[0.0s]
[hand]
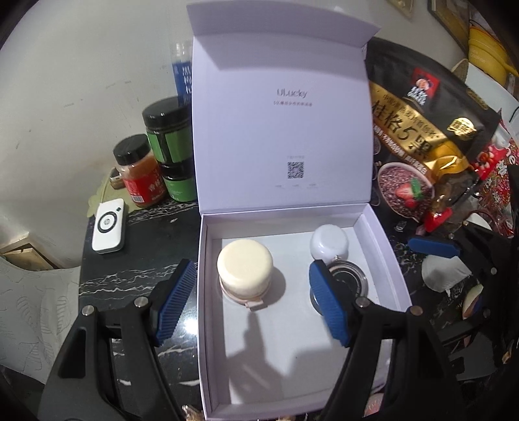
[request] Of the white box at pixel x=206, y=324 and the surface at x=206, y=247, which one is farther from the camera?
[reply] The surface at x=206, y=247
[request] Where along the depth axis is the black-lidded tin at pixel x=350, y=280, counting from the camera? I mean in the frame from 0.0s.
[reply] 19.8 centimeters
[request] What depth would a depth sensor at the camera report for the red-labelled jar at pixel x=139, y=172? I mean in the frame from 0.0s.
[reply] 25.8 centimeters
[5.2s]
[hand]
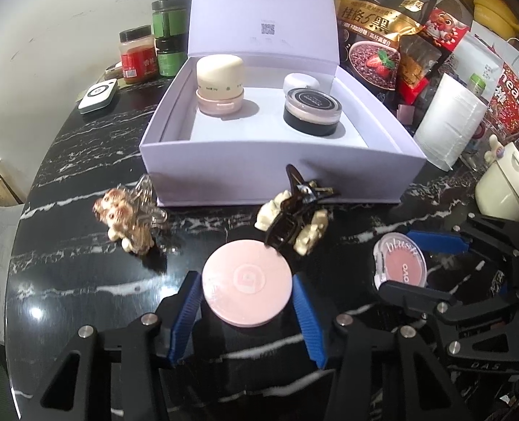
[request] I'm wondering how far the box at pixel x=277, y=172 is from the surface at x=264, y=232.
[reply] 4.3 centimeters
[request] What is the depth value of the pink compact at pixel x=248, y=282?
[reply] 11.4 centimeters
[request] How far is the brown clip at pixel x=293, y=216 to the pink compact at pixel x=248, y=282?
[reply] 4.3 centimeters
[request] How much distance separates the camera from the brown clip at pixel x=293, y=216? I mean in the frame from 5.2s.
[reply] 12.3 centimeters
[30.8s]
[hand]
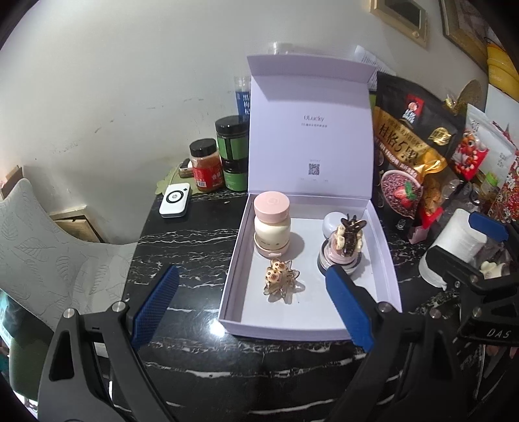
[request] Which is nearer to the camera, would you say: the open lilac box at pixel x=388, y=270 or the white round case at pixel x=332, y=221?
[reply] The open lilac box
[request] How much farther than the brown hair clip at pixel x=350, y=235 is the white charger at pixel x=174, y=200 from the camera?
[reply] 17.1 centimeters
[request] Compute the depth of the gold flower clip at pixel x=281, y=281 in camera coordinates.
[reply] 25.0 centimeters
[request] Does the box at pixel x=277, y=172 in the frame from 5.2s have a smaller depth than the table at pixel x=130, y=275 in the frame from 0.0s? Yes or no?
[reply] Yes
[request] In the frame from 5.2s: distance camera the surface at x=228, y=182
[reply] 15.2 centimeters
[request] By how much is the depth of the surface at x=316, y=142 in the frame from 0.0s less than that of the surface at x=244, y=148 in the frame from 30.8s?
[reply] 16.0 centimeters
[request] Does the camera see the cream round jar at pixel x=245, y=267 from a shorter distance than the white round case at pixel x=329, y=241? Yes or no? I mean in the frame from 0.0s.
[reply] Yes
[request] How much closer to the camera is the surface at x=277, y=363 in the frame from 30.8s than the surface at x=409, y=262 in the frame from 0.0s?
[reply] 4.8 centimeters
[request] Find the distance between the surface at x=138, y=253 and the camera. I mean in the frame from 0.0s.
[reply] 25.3 centimeters
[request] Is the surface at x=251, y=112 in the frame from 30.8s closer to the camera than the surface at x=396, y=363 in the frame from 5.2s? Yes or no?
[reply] No
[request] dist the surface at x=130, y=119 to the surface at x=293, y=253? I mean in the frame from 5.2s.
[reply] 26.2 centimeters
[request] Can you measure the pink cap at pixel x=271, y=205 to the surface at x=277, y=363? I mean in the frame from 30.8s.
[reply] 21.4 centimeters
